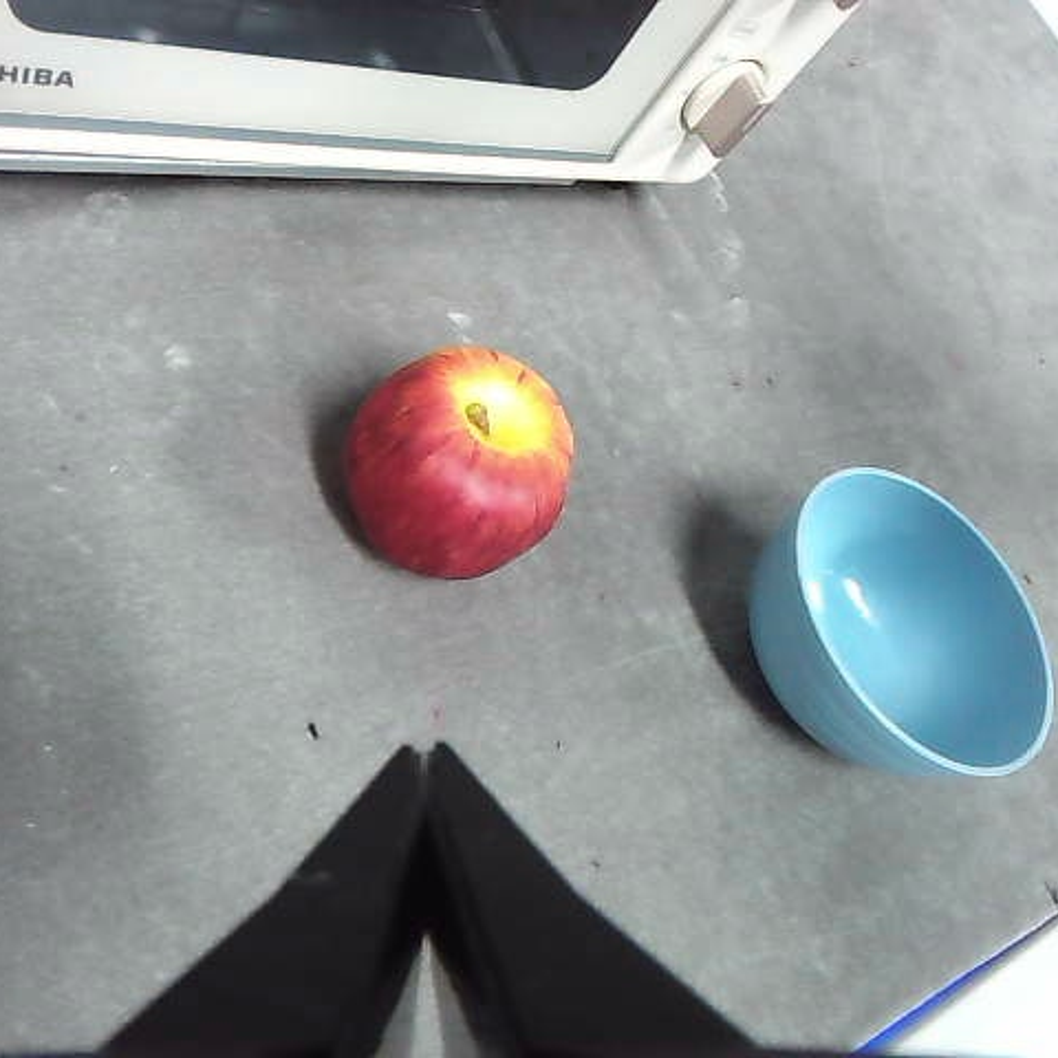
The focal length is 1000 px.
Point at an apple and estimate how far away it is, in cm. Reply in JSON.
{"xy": [461, 463], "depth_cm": 30.0}
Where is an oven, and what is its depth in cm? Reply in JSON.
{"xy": [303, 98], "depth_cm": 35.4}
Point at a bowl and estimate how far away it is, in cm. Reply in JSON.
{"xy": [902, 620], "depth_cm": 42.5}
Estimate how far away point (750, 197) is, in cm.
56.2
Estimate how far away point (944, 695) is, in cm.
40.2
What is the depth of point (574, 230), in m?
0.479
